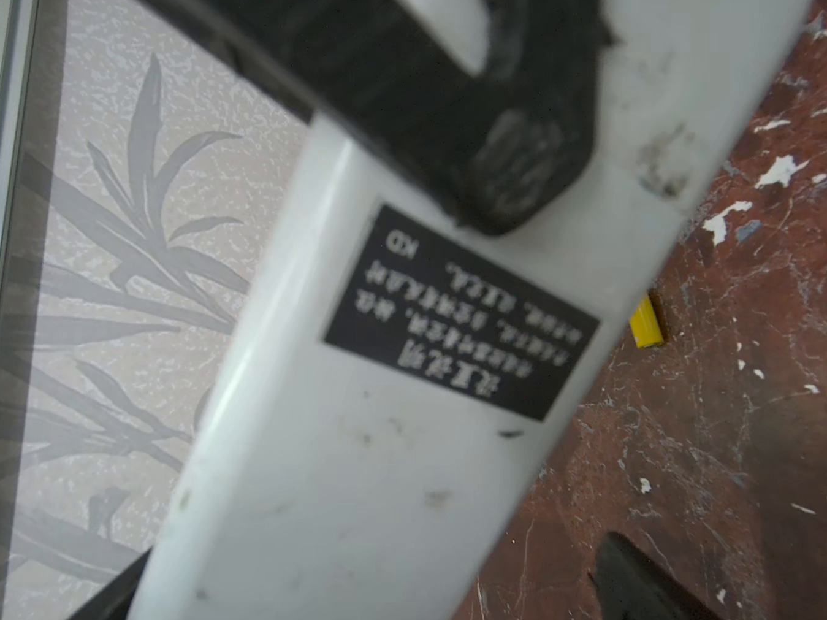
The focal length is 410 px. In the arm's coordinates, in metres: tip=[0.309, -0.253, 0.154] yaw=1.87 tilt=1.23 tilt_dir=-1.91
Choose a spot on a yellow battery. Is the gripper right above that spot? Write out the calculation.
Yellow battery: at (647, 330)
Spot straight below the gripper: (741, 487)
Error right in the picture ≈ -0.023 m
Error up in the picture ≈ 0.056 m
Picture right, in the arm's axes = (cos(yaw), sin(yaw)) = (cos(1.87), sin(1.87)) = (-0.295, 0.956)
Picture up, in the arm's axes = (-sin(yaw), cos(yaw)) = (-0.956, -0.295)
Move = error right × picture right + error up × picture up = -0.023 × (-0.295, 0.956) + 0.056 × (-0.956, -0.295) = (-0.047, -0.039) m
New position = tip + move = (0.309, -0.253) + (-0.047, -0.039) = (0.262, -0.292) m
Distance to move = √((-0.047)² + (-0.039)²) = 0.061 m
Lined up (within 0.02 m)? 0.061 ≥ 0.02, so no
